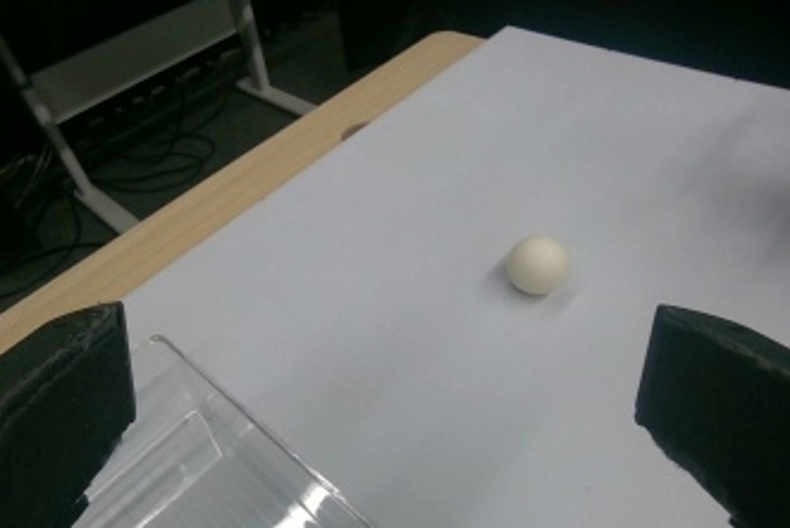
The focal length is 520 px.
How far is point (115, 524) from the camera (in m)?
0.30
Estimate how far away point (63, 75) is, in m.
1.51
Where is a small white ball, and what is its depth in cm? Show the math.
Location: (538, 266)
Edges: (516, 287), (560, 243)
Size in pixels = √((560 - 516)² + (287 - 243)²) = 62 px
True size ≈ 4.1 cm
Distance = focal length · true size / size in pixels = 520 · 4.1 / 62 = 34.4 cm
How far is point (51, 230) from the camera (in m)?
1.67
